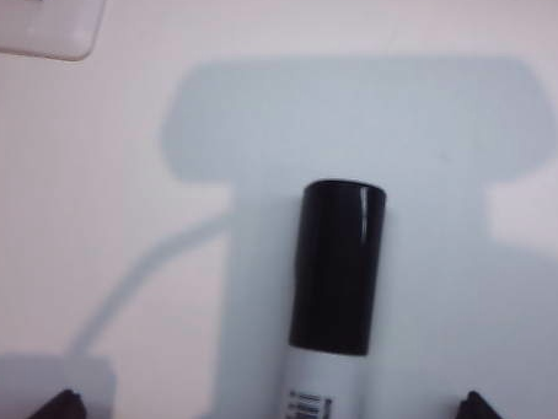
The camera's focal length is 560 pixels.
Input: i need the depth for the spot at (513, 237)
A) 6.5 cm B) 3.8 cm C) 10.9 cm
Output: C
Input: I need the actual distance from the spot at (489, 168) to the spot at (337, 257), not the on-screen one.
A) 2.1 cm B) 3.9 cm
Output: B
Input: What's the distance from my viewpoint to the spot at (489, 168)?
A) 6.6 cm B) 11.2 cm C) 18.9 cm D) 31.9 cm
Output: B
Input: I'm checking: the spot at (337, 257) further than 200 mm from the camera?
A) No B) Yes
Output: A
